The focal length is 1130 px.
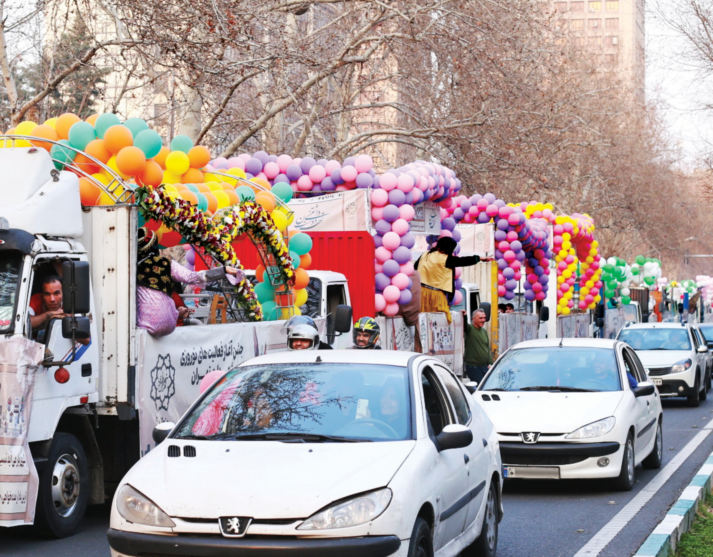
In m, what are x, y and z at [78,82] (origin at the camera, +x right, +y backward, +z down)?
(-5.67, -22.97, -4.00)

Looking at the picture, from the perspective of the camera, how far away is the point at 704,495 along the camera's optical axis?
10.7 metres

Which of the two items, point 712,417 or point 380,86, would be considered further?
point 380,86

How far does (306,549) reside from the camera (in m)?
5.45

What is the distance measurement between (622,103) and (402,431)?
4790 cm

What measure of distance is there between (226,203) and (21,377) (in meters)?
4.69

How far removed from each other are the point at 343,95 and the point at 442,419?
866 inches

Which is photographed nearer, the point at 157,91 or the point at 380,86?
the point at 157,91

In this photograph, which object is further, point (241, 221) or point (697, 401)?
point (697, 401)

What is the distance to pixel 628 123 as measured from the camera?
54.3m

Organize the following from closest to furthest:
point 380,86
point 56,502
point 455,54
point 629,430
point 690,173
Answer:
point 56,502 < point 629,430 < point 455,54 < point 380,86 < point 690,173

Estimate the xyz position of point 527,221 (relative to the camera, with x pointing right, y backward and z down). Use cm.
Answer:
(387, -2564, -130)

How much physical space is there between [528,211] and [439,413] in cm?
2341

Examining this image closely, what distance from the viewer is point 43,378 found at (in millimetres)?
8220

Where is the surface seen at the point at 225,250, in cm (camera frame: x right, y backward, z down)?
(-130, -1118, -28)

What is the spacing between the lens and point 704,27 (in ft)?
75.0

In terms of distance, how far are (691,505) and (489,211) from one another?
15855mm

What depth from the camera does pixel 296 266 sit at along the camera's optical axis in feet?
44.8

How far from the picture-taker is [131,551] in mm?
5739

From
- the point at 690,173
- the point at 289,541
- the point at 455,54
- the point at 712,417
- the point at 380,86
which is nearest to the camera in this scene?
the point at 289,541

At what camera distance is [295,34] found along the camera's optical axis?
84.5 ft

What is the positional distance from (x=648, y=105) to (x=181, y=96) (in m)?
38.1

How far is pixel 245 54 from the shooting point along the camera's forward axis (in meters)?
17.2
